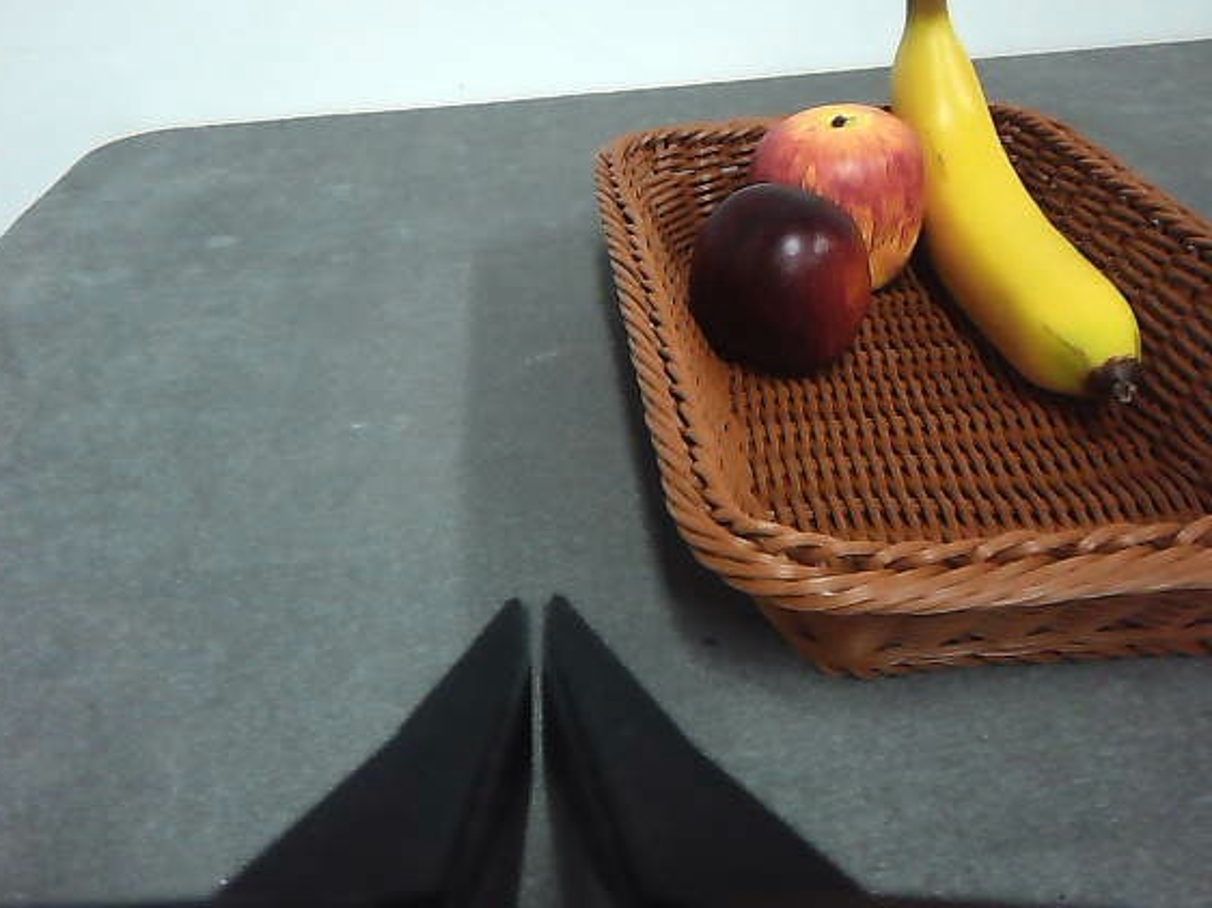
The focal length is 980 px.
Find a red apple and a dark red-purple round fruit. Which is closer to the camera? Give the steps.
Red apple: at (855, 154), depth ≈ 36.5 cm
Dark red-purple round fruit: at (777, 270), depth ≈ 32.8 cm
Comparison: 32.8 < 36.5
Closer: dark red-purple round fruit
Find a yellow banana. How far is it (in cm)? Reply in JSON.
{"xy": [1055, 315], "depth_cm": 31.5}
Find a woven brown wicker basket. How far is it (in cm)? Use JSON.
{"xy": [913, 507], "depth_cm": 29.6}
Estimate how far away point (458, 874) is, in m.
0.074
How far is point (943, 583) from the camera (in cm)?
20.1
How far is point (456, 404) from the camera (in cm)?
37.7
